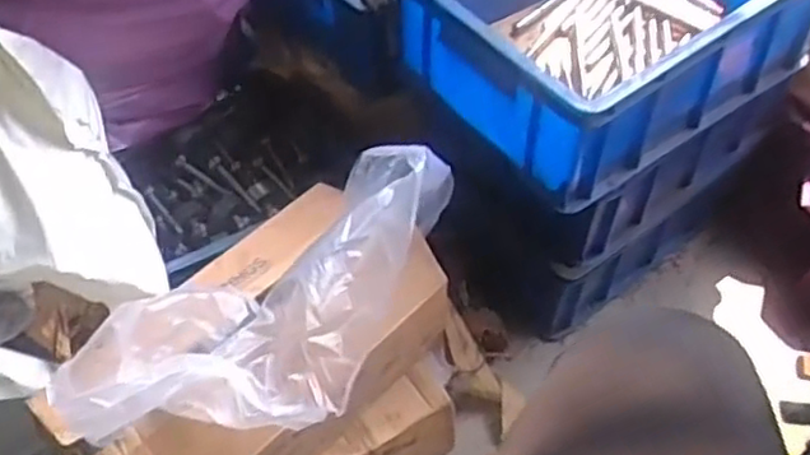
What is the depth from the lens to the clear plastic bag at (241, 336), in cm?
68.8
